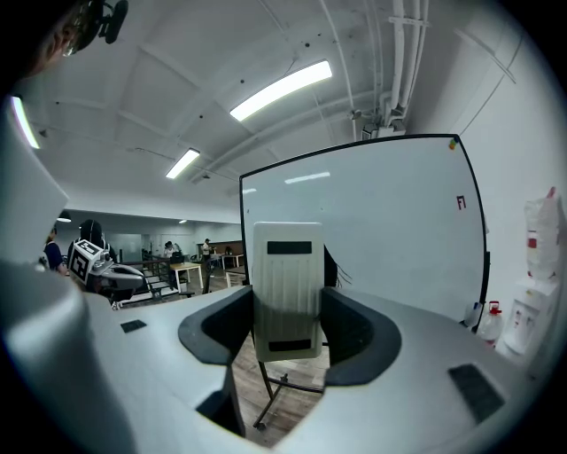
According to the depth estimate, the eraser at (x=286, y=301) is 0.3 feet from the camera.
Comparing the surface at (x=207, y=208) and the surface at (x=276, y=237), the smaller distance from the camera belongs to the surface at (x=276, y=237).
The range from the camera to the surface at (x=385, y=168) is 1.5 feet.
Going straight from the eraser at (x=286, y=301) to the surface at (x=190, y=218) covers 17.6 feet.
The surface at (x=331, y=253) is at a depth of 1.7 feet.
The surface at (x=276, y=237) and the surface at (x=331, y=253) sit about 1.6 feet from each other.
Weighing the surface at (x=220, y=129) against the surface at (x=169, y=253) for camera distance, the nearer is the surface at (x=220, y=129).
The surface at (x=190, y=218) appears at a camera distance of 14.0 feet.
